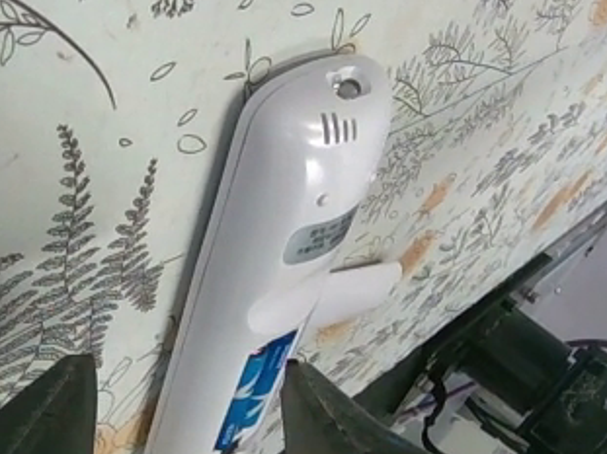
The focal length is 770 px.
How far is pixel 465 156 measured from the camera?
0.311 metres

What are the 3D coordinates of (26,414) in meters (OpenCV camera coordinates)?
(-0.039, 0.026, 0.103)

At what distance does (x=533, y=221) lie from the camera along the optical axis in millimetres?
508

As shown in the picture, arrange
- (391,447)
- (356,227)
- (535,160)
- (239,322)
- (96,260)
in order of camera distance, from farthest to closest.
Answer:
1. (535,160)
2. (356,227)
3. (239,322)
4. (96,260)
5. (391,447)

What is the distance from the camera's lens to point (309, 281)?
0.196 m

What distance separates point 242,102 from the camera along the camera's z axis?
164mm

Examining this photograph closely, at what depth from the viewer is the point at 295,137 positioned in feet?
0.523

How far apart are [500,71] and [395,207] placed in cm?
5.9

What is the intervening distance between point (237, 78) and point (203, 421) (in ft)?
0.341

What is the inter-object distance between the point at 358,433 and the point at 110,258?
7.6 cm

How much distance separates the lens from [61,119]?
0.124 m

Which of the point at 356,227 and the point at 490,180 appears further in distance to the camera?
the point at 490,180

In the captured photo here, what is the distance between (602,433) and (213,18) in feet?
1.526

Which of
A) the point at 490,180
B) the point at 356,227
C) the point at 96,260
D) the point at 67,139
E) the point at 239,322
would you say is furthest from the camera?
the point at 490,180

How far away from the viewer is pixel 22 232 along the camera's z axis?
5.18 inches

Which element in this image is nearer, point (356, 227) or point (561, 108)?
point (356, 227)

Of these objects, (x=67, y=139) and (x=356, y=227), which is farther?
(x=356, y=227)

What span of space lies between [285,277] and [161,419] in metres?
0.066

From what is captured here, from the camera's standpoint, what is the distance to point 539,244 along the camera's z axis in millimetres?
588

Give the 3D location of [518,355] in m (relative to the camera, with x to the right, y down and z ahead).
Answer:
(0.149, 0.091, 0.555)

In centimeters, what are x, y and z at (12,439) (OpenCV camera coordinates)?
(-3.7, 2.7, 9.3)

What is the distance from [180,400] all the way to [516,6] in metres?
0.160

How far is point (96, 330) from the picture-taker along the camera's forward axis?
0.172 metres
